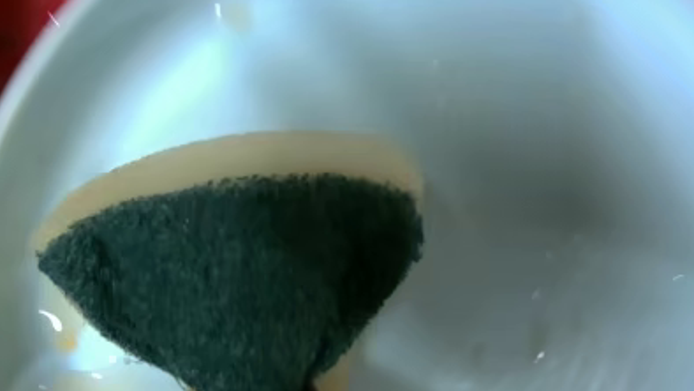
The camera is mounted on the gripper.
point (x=177, y=23) rearward offset from point (x=171, y=242)	0.021 m
less depth (point (x=247, y=201) vs point (x=214, y=115))	point (x=247, y=201)
point (x=231, y=36) distance from lens	0.094 m
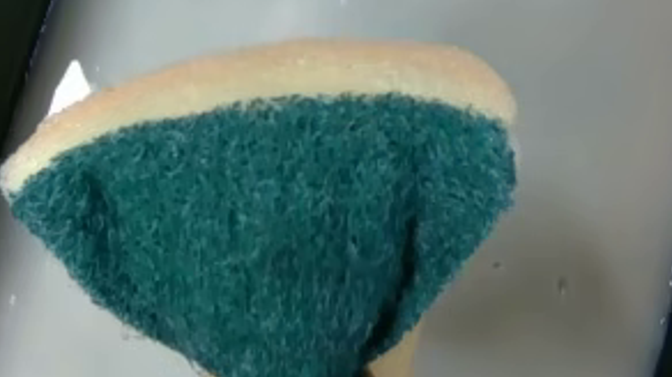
less depth (point (x=120, y=173) vs point (x=500, y=318))	point (x=120, y=173)
point (x=272, y=157) distance from lens	0.074 m
